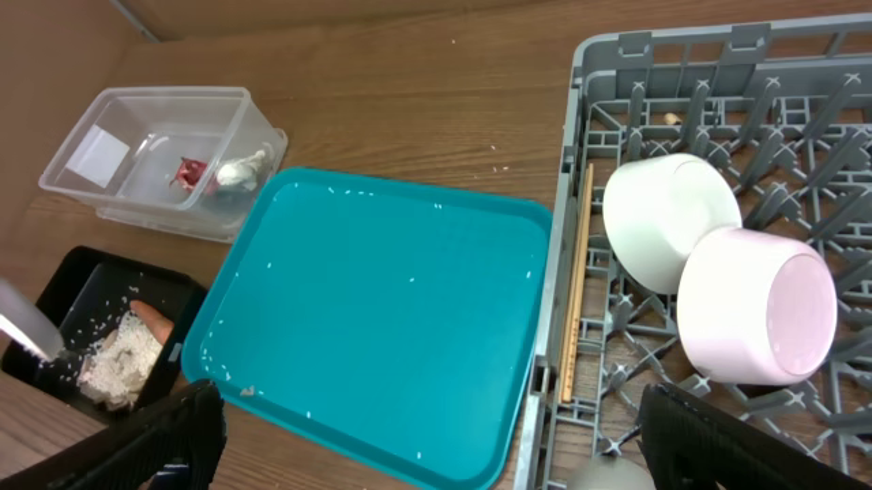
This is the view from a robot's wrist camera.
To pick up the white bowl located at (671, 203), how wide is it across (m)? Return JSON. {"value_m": 0.105}
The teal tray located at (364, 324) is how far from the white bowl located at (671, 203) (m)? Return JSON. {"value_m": 0.326}
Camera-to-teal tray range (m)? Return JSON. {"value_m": 0.493}
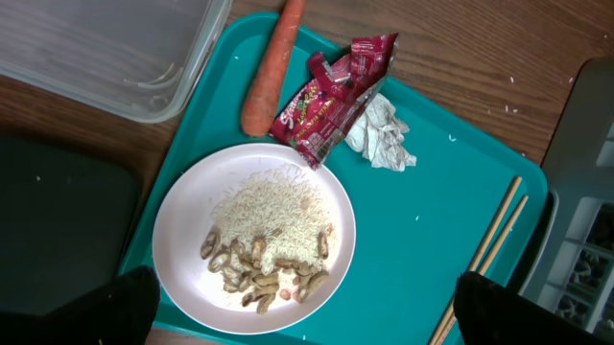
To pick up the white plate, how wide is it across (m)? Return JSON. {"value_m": 0.187}
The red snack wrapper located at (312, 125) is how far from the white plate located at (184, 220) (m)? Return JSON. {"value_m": 0.144}
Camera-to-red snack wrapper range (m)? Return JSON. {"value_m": 0.285}
